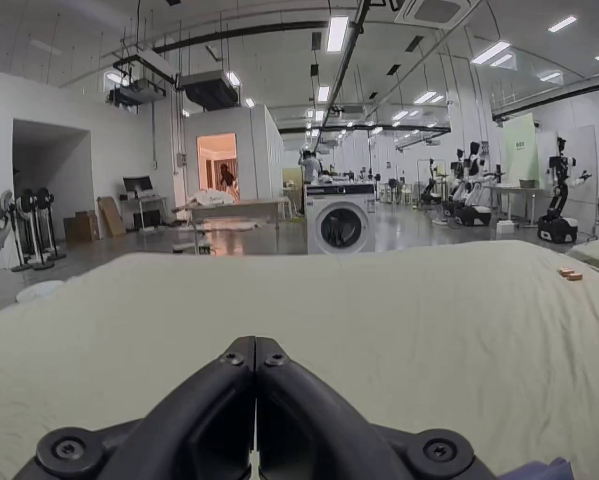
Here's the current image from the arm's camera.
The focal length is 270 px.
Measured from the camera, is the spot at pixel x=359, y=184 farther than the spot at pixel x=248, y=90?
No.

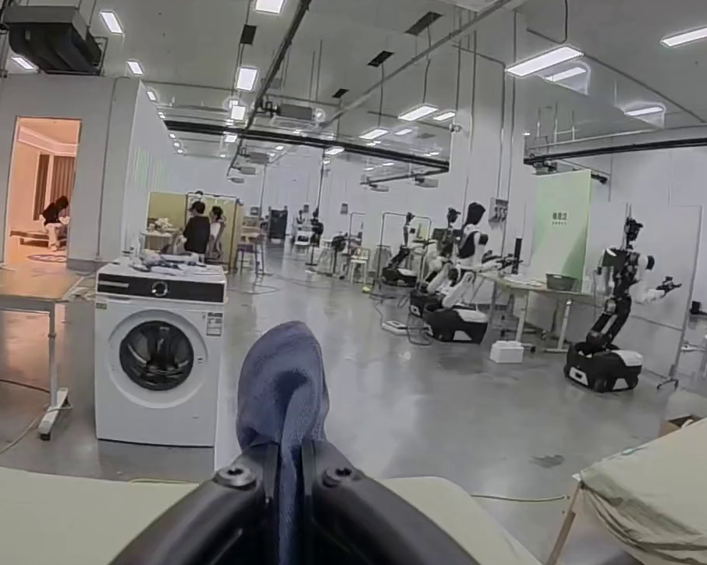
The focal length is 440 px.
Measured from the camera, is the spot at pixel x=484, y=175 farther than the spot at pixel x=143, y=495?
Yes.

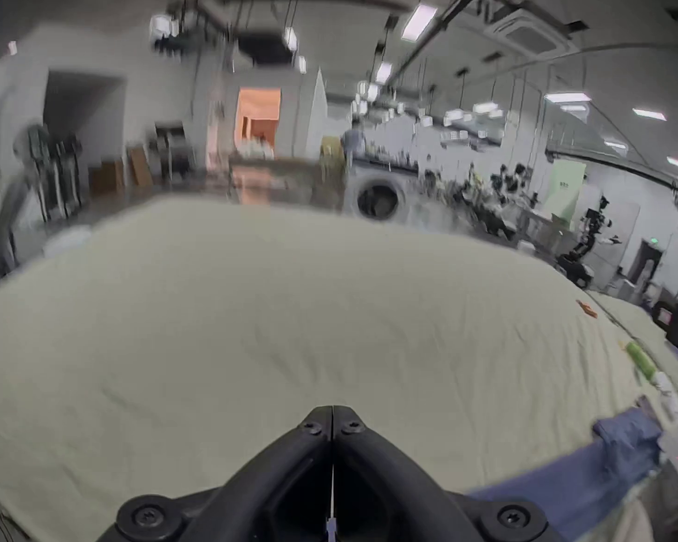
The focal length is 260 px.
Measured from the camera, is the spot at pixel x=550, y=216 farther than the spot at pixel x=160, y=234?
Yes.

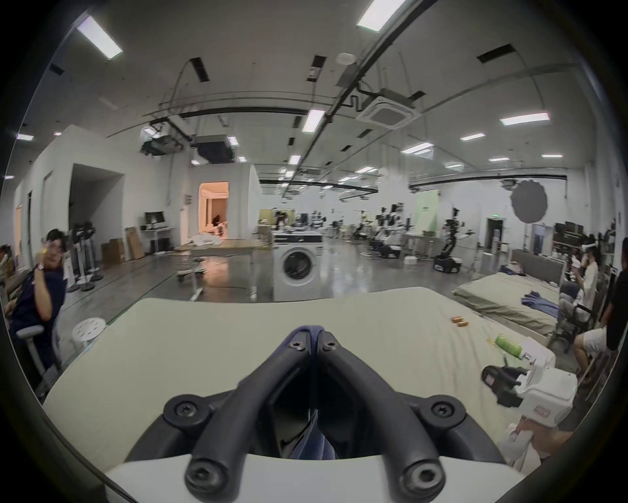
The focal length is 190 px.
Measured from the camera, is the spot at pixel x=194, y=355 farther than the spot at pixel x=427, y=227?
No.

